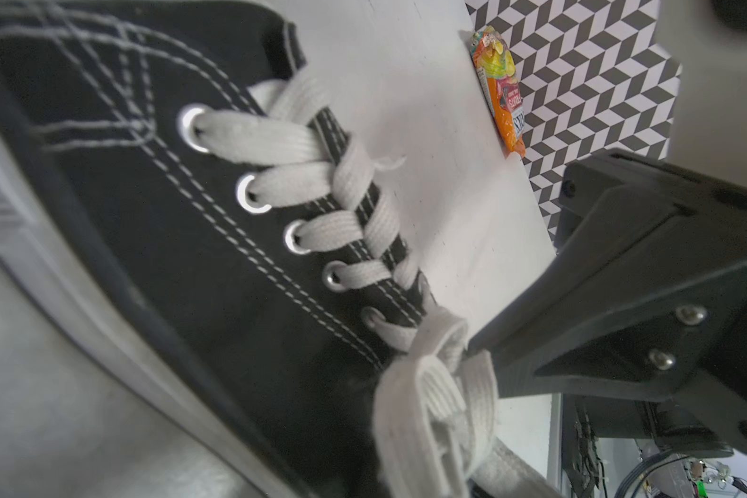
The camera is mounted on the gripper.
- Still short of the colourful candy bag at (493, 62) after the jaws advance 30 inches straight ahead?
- nope
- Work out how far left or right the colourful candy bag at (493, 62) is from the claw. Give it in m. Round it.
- From here, 0.15 metres right.
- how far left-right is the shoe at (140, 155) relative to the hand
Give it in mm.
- 44 millimetres left or so.
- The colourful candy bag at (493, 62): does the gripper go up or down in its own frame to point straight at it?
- It's up in the gripper's frame.
